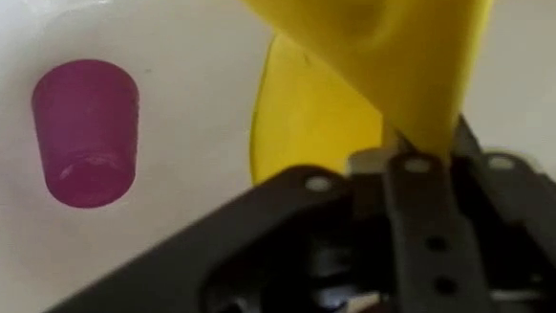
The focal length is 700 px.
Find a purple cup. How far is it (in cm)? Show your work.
Location: (84, 98)
Edges: (85, 59), (85, 208)
Apparent span = 208 - 59 = 149 px
True span ~ 10.3 cm
Depth = focal length * true span / apparent span = 700 * 10.3 / 149 = 48.4 cm
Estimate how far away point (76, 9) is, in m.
0.473
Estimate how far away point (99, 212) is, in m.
0.571
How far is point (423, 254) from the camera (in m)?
0.095
